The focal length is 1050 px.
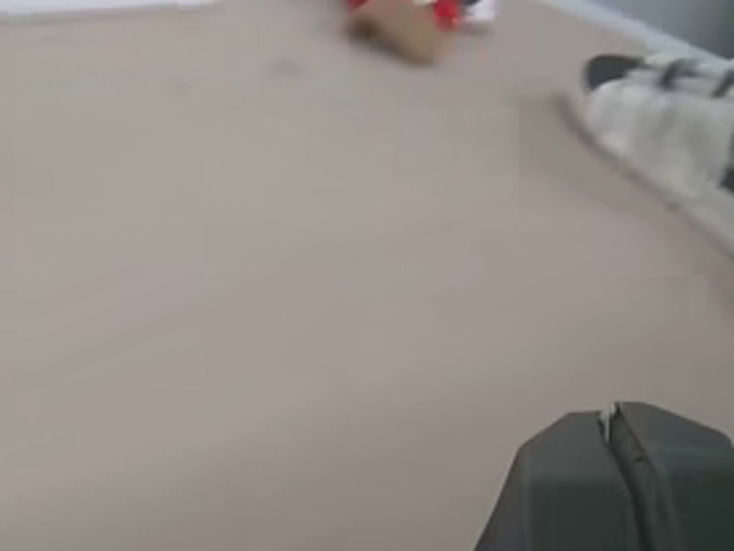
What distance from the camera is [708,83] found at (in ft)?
1.619

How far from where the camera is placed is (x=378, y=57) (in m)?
0.656

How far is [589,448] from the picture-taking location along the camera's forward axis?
0.080m

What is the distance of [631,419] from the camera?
3.18 inches

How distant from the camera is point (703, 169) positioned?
0.469 metres

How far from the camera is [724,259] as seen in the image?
0.484m

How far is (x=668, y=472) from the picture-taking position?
72 mm
